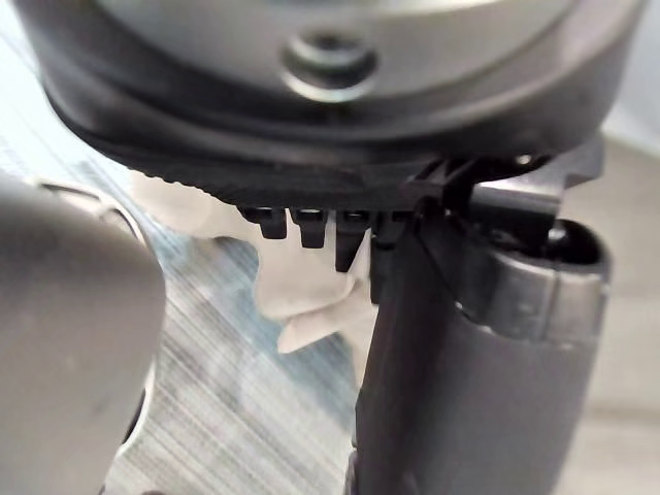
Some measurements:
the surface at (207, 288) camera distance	48 cm
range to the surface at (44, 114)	42 cm
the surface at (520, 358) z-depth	4 cm
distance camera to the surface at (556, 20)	4 cm
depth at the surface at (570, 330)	4 cm
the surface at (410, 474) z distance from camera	5 cm
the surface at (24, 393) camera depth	12 cm
